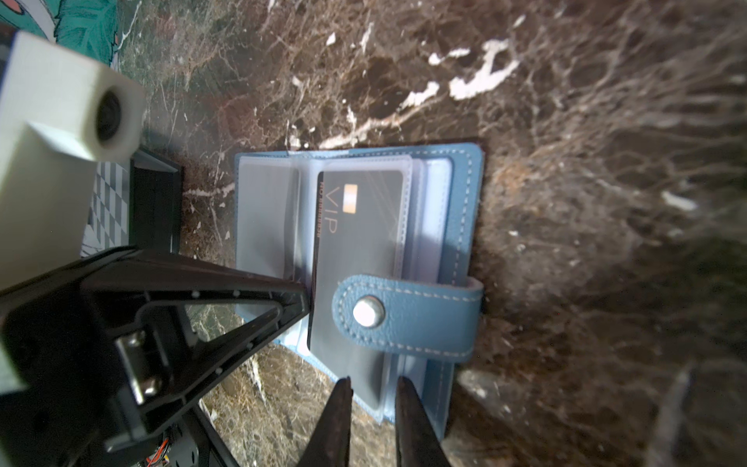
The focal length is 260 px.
If you want to line up with the card holder at (465, 203), is it a left or a right move?
right
Report the distance the black VIP card at (364, 226) lies ahead of the fingertips along the gripper's heading. I need it in centimetres.
3.5 centimeters
If I'm looking through this camera, how far away is the card holder at (465, 203)? I need it in centimetres.
8.5 centimeters
What's the lateral misalignment of the black VIP card at (364, 226) relative to the jaws? I need it in centimetres.
0.1 centimeters left
